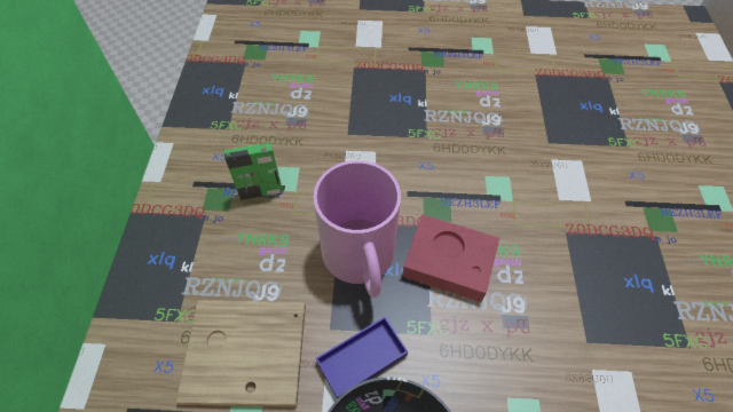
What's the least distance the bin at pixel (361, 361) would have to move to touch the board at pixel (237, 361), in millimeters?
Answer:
15 mm
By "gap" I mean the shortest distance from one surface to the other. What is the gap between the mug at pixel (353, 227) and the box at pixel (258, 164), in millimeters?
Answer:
77 mm
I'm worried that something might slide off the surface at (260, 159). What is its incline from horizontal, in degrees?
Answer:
90 deg
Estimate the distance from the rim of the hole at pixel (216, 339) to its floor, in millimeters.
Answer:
4 mm
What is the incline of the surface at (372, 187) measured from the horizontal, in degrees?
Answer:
90 deg
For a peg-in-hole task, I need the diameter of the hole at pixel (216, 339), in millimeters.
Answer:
19 mm
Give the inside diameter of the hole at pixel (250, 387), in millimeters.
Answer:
10 mm
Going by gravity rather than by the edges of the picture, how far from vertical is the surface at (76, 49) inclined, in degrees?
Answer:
0 deg
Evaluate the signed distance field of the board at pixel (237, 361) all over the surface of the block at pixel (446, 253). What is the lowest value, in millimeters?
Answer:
105 mm
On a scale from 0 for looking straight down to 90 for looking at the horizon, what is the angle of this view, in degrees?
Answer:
32 deg
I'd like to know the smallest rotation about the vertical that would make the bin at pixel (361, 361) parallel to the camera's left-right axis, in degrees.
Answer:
32 deg
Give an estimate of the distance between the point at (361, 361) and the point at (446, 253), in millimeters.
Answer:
140 mm
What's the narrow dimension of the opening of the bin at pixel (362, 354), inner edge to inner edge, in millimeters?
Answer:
37 mm
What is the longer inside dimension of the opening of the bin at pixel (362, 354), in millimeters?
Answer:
74 mm
